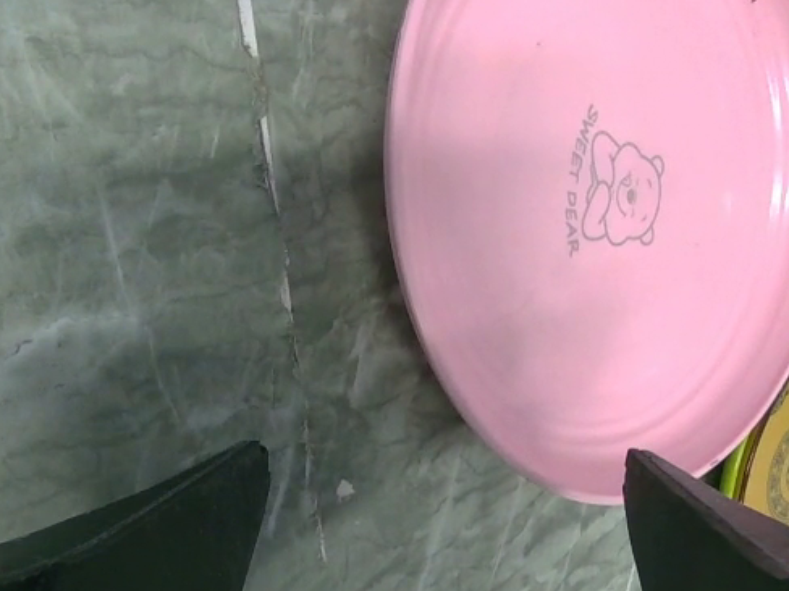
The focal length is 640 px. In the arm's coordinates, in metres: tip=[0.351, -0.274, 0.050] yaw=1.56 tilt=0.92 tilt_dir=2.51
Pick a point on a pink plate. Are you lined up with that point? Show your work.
Pink plate: at (618, 163)
Where the gripper would land if lowered straight down: (374, 430)
Offset right in the image ≈ 0.085 m
Offset up in the image ≈ 0.079 m
Image right, in the arm's axes = (cos(yaw), sin(yaw)) = (cos(1.56), sin(1.56)) = (0.011, 1.000)
Image up, in the arm's axes = (-sin(yaw), cos(yaw)) = (-1.000, 0.011)
Move = offset right × image right + offset up × image up = 0.085 × (0.011, 1.000) + 0.079 × (-1.000, 0.011) = (-0.078, 0.086) m
New position = tip + move = (0.351, -0.274) + (-0.078, 0.086) = (0.273, -0.188) m
Length of the move = √((-0.078)² + 0.086²) = 0.116 m
Lined up (within 0.02 m)? 0.116 ≥ 0.02, so no
